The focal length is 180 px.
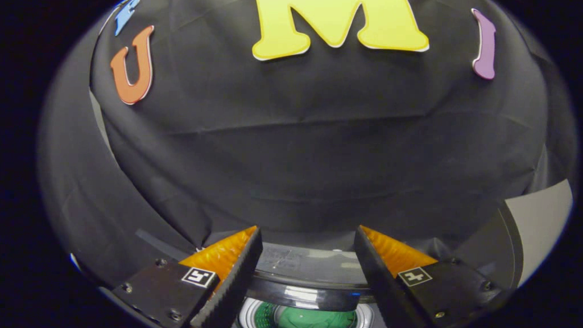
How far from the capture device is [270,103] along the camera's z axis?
1.167ft

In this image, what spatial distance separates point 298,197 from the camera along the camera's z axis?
1.709 ft

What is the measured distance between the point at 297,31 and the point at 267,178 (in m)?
0.41

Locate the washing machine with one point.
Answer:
(305, 263)

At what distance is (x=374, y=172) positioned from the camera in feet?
1.41

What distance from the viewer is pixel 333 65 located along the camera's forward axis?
0.924ft

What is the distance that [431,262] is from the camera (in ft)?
0.23

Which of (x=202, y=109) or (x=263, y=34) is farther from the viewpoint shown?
(x=202, y=109)

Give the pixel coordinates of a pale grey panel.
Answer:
(541, 221)

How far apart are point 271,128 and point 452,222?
2.405 ft

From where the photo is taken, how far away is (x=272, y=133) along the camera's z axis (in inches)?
15.81

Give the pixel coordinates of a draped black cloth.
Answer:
(83, 192)

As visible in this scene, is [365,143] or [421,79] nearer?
[421,79]

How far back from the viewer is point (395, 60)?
0.802 ft

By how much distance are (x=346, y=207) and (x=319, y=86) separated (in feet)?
1.29

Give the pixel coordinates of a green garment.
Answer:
[311, 324]

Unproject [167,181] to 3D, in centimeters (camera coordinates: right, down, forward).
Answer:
(-50.2, 8.4, 60.7)

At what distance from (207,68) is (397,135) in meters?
0.46

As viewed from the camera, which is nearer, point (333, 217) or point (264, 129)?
point (264, 129)

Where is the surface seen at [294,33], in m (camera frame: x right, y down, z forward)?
(-0.004, -0.264, 0.242)

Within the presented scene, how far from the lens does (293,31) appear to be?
0.24 meters
